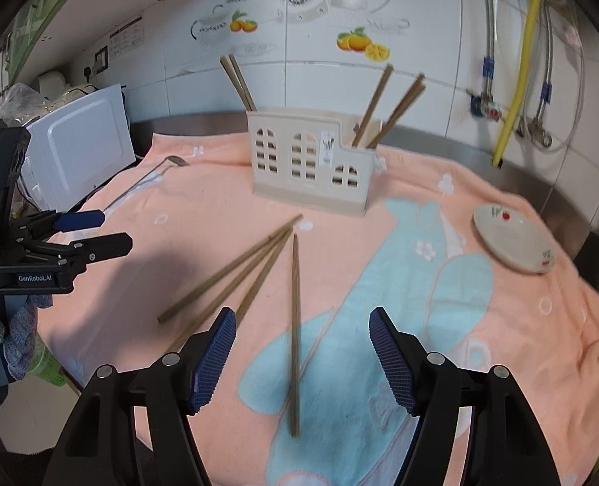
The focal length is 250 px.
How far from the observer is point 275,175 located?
0.37m

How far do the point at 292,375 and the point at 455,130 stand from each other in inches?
19.35

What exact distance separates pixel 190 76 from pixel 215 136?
0.18 meters

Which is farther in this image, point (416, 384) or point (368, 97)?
point (368, 97)

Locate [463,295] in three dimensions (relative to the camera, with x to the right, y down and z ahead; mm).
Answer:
(200, 63, 244)

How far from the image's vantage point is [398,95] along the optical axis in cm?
37.1

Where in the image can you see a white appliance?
(79, 146)

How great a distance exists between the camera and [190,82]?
453mm

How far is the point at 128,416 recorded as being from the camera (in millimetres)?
52

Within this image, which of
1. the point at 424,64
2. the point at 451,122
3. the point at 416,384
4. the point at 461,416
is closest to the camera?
the point at 416,384

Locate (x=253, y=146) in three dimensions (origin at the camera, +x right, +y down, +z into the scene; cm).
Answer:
(-7.2, -14.9, 35.5)

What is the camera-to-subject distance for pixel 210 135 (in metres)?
0.51

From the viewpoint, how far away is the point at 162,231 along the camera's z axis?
32.9cm

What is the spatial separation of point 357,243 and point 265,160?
18.8cm

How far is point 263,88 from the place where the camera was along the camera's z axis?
43.4cm

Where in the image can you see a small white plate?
(515,243)

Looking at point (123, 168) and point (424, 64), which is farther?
point (123, 168)

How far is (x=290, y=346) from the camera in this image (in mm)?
208

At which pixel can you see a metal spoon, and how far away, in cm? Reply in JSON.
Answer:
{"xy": [177, 160], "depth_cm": 46.8}

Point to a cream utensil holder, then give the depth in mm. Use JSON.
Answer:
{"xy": [310, 166], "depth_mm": 336}

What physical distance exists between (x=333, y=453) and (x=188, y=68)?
0.71 m
